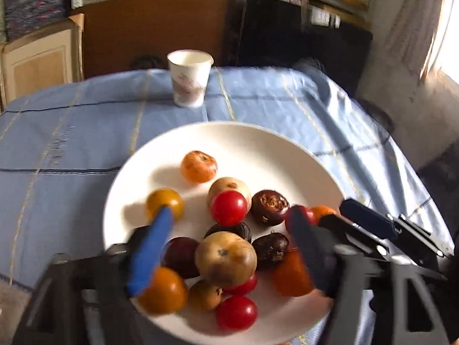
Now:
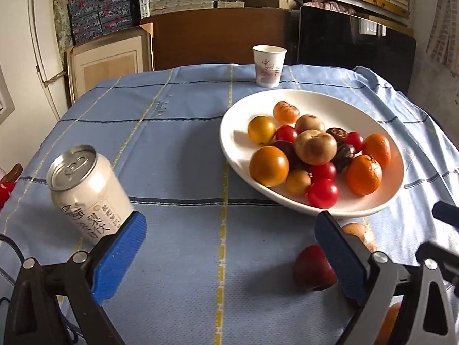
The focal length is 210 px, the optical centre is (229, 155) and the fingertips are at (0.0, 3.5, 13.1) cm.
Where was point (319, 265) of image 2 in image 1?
out of view
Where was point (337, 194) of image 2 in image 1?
[255, 313]
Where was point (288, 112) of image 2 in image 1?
[200, 171]
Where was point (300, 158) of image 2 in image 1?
[204, 277]
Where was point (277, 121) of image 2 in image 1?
[186, 183]
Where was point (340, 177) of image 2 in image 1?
[265, 276]
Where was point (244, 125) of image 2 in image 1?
[144, 188]
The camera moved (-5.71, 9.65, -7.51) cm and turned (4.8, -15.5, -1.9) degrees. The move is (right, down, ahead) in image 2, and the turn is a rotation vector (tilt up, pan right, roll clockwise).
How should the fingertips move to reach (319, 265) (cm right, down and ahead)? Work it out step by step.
Match in image 1: out of view, so can't triangulate
Depth by eye ≈ 12.9 cm
Right of the camera ≈ 6.6 cm
Down from the camera ≈ 8.0 cm
Offset = (right, down, depth) - fingertips = (6.6, 8.0, 12.9) - (0.0, 3.5, 13.1) = (6.6, 4.5, -0.2) cm
Is that point where the fingertips would close? no
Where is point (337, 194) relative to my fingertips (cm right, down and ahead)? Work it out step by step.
Match in image 1: (255, 313)
Lens distortion: too large to triangulate
Depth by eye ≈ 18.1 cm
Right of the camera ≈ 10.4 cm
Down from the camera ≈ 3.7 cm
Offset = (right, down, depth) - fingertips = (10.4, 3.7, 18.1) - (0.0, 3.5, 13.1) = (10.4, 0.2, 5.0) cm
Is that point where the fingertips would close? no
